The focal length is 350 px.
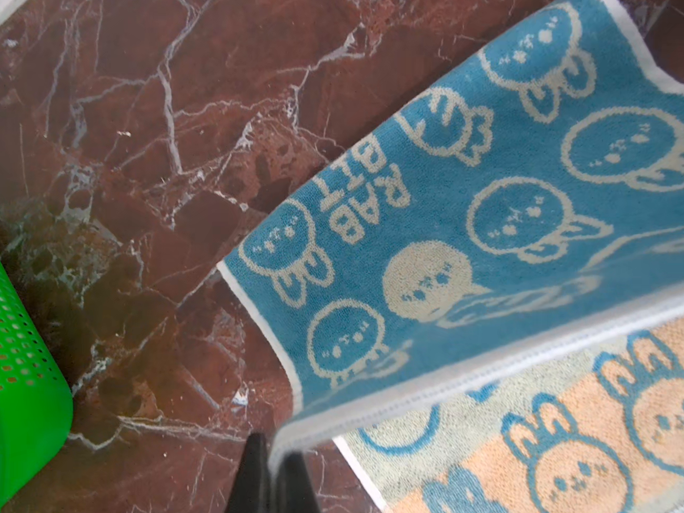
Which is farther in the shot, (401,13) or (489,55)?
(401,13)

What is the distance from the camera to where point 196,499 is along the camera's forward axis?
0.727 feet

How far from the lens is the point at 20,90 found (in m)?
0.251

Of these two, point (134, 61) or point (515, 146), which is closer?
point (515, 146)

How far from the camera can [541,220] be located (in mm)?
224

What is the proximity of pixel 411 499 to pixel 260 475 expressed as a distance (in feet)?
0.589

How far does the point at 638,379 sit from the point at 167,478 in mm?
286

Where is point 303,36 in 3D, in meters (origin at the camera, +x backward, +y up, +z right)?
(-0.249, 0.146, -0.029)

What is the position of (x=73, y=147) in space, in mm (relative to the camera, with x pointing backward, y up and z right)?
(-245, 81, -212)

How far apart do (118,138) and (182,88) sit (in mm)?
61

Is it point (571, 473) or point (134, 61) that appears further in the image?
point (134, 61)

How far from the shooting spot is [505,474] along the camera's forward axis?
0.729 feet

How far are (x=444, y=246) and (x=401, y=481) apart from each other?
5.24 inches

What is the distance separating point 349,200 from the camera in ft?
0.742

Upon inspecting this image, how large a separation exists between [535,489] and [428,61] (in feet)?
0.809

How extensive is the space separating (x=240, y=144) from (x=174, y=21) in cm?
11.1

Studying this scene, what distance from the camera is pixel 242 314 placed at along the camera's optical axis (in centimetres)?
23.2

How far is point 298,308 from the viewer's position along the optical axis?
0.224 m

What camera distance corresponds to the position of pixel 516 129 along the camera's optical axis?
23.0 centimetres

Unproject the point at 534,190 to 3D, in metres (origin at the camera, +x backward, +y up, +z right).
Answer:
(-0.227, 0.036, 0.107)

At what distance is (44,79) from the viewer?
0.251 meters
